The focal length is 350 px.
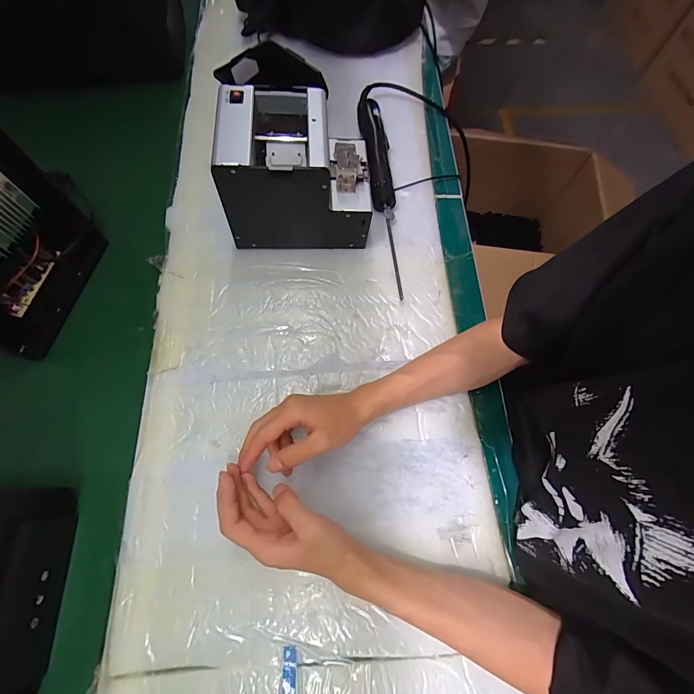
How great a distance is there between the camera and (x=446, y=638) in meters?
0.31

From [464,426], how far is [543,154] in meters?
1.06

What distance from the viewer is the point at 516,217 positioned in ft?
4.27

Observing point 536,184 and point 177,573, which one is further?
point 536,184

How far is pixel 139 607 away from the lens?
337mm

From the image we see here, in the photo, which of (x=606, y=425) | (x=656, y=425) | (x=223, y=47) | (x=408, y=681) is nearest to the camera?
(x=656, y=425)

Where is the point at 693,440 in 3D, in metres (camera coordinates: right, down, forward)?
(0.216, 0.058, 0.220)

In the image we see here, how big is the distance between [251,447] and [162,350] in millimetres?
181

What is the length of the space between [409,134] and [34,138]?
0.69 metres

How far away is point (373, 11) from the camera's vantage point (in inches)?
25.59

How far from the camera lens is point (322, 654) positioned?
33.5 cm

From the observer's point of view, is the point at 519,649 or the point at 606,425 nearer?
the point at 606,425

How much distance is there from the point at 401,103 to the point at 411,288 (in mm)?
358

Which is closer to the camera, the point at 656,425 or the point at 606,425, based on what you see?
the point at 656,425

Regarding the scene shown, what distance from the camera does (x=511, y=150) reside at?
1.07m

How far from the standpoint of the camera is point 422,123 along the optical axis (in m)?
0.60

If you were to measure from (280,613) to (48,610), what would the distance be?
0.22 meters

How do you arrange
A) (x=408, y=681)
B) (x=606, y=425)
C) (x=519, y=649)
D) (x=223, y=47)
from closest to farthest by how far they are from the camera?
(x=606, y=425)
(x=519, y=649)
(x=408, y=681)
(x=223, y=47)

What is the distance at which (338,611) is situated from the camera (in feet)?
1.14

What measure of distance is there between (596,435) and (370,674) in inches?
11.76

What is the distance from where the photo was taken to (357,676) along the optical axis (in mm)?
329

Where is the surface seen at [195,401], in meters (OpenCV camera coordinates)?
(-0.177, 0.064, 0.414)

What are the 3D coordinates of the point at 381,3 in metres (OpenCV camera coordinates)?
(0.062, -0.623, 0.641)
